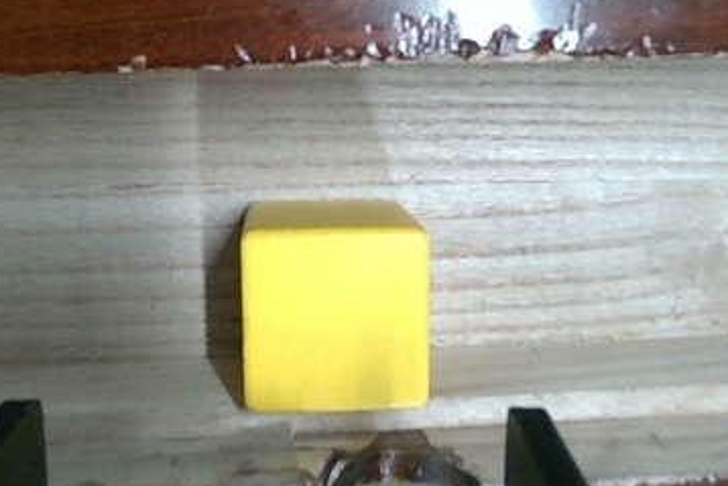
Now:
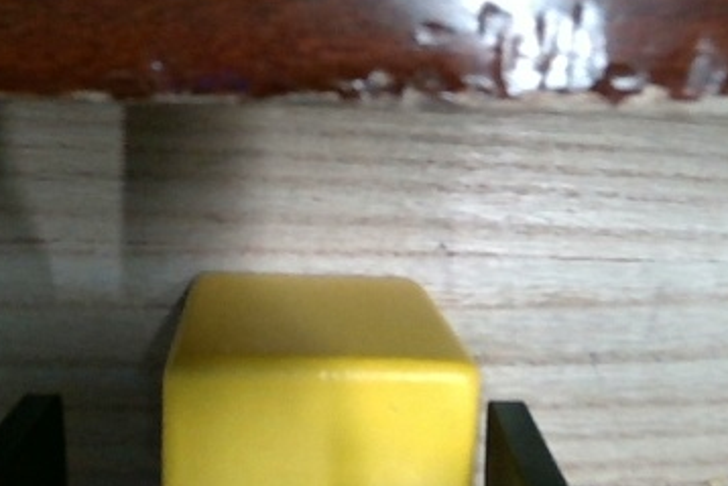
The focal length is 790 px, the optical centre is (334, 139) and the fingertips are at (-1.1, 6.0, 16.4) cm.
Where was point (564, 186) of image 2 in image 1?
[493, 132]
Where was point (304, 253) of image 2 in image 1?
[320, 186]
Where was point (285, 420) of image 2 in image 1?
[318, 265]
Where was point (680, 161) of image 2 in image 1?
[572, 112]
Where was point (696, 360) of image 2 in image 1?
[594, 250]
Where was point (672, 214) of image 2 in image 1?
[569, 148]
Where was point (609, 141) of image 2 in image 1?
[521, 100]
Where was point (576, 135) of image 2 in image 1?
[498, 97]
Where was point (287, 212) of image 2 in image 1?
[308, 159]
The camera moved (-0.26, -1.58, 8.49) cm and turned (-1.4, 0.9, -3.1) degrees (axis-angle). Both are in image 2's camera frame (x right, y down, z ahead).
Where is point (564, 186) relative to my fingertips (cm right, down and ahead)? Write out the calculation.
In image 1: (493, 132)
Lens distortion: small
Without the rotation = (493, 132) rotated by (1.4, -0.9, 3.1) degrees = (481, 121)
Disparity in x = 481 - 564 = -83 px
Pixels from centre = 481 - 334 = 147 px
Depth = (focal length * move right - pixels from centre * move ahead) / disparity = (790 * (-0.26) - 147 * 8.49) / (-83) = (-205.4 - 1248.03) / (-83) = -1453.43 / (-83) = 17.5 cm
Right of the camera = (x - centre x) * depth / focal length = (564 - 334) * 17.5 / 790 = 5.1 cm
Down from the camera = (y - centre y) * depth / focal length = (186 - 139) * 17.5 / 790 = 1.0 cm
Offset = (right, down, depth) - fingertips = (5.1, 1.0, 17.5) - (-1.1, 6.0, 16.4) = (6.2, -5.0, 1.1) cm
Is that point where the fingertips would close? no
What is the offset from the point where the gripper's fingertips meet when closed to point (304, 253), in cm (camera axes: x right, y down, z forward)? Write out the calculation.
In image 1: (320, 186)
Lens distortion: small
Without the rotation = (320, 186) rotated by (1.4, -0.9, 3.1) degrees = (306, 166)
Disparity in y = 166 - 253 = -87 px
Pixels from centre = 166 - 139 = 27 px
Depth = (focal length * move down - pixels from centre * move ahead) / disparity = (790 * (-1.58) - 27 * 8.49) / (-87) = (-1248.2 - 229.23) / (-87) = -1477.43 / (-87) = 17.0 cm
Right of the camera = (x - centre x) * depth / focal length = (304 - 334) * 17.0 / 790 = -0.6 cm
Down from the camera = (y - centre y) * depth / focal length = (253 - 139) * 17.0 / 790 = 2.5 cm
Offset = (right, down, depth) - fingertips = (-0.6, 2.5, 17.0) - (-1.1, 6.0, 16.4) = (0.5, -3.5, 0.6) cm
Is that point where the fingertips would close? no
